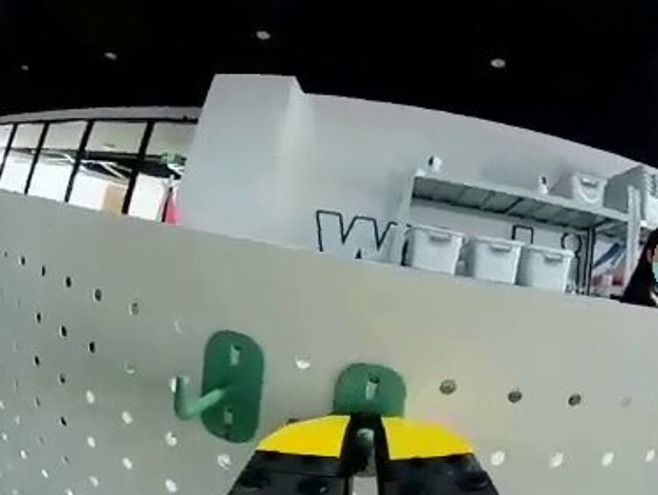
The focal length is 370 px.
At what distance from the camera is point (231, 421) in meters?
0.127

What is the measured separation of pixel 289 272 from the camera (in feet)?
0.434

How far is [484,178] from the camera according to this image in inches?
100.20

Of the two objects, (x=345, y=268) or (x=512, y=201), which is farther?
(x=512, y=201)

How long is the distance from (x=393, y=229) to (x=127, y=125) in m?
3.326

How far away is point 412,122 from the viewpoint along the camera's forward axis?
2.705 metres

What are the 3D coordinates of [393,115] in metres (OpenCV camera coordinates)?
(0.490, -1.025, 2.742)

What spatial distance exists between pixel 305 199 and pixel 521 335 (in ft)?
8.658

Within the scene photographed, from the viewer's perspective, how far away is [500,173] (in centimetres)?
253.5

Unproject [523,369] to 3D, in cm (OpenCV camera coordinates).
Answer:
(6.8, 4.3, 11.4)

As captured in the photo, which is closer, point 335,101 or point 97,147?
point 335,101

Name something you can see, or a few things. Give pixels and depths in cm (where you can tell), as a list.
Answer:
- green hook [370,391]: 12.1 cm
- pegboard [39,372]

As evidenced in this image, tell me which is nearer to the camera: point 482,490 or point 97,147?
point 482,490

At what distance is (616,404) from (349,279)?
119 millimetres

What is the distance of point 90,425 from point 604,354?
0.230m

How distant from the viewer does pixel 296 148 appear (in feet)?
9.156

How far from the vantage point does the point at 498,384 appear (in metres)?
0.115

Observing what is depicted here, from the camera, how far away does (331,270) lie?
0.426 feet
